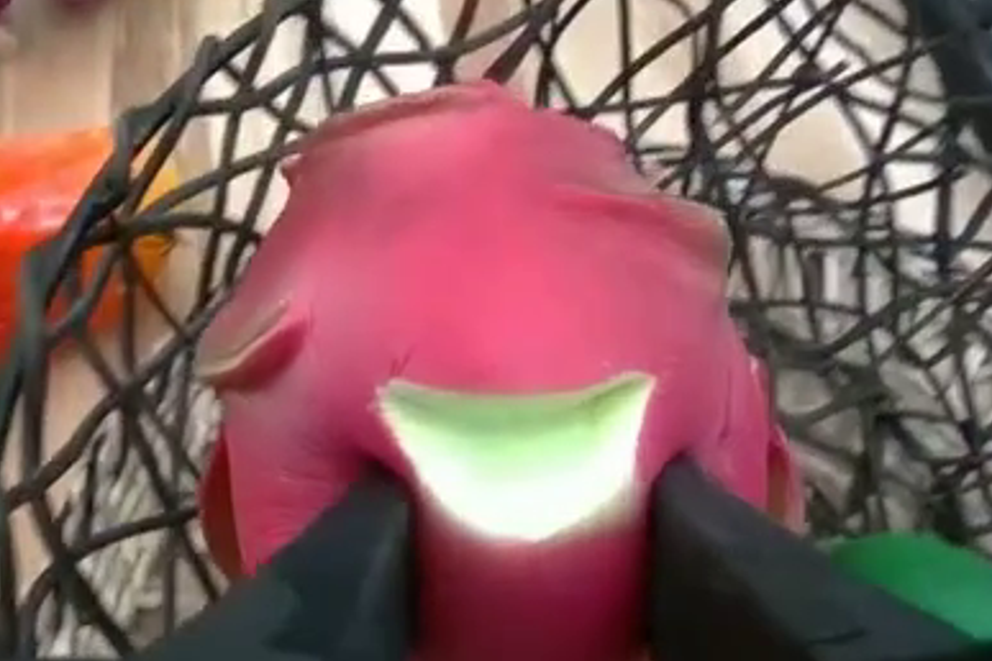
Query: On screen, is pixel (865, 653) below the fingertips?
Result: yes
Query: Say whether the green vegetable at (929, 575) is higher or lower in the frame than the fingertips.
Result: lower
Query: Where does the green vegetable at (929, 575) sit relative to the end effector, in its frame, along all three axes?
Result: 11 cm right, 6 cm down, 7 cm forward
